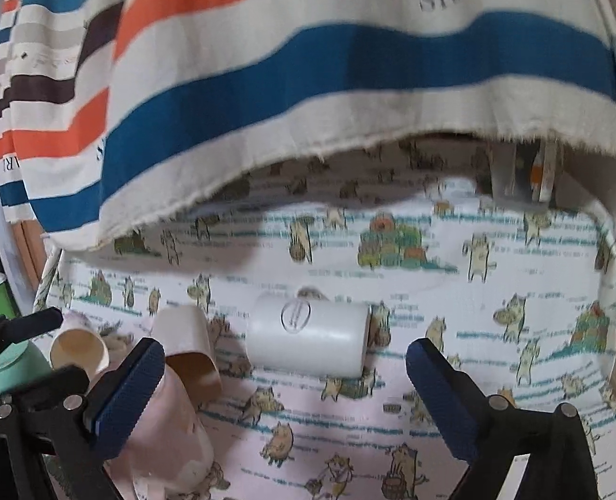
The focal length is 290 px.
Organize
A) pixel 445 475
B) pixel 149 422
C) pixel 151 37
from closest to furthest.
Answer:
1. pixel 149 422
2. pixel 445 475
3. pixel 151 37

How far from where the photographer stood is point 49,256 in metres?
0.42

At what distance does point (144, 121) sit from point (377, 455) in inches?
13.72

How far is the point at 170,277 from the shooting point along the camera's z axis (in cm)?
39.3

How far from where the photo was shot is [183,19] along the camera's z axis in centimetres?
19.5

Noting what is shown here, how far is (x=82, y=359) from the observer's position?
285 mm

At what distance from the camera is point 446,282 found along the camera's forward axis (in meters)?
0.28

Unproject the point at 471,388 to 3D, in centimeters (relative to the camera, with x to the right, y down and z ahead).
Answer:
(5.2, 4.2, 7.3)

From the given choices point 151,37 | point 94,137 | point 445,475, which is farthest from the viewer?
point 94,137

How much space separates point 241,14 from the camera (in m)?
0.21

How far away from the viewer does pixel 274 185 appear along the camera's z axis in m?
0.42

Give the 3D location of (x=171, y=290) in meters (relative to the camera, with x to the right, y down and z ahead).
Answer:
(-0.200, 0.060, 0.394)

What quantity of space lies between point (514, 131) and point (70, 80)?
698mm

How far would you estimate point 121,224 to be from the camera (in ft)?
0.90

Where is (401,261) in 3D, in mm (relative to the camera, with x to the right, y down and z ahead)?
(99, 11, 298)

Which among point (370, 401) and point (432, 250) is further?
point (432, 250)

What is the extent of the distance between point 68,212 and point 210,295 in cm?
28.8

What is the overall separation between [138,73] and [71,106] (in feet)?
1.05

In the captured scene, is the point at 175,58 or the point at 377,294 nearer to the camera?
the point at 175,58

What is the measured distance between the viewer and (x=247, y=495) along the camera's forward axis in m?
0.15

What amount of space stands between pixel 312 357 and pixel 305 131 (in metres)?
0.20

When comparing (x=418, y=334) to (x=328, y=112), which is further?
(x=418, y=334)
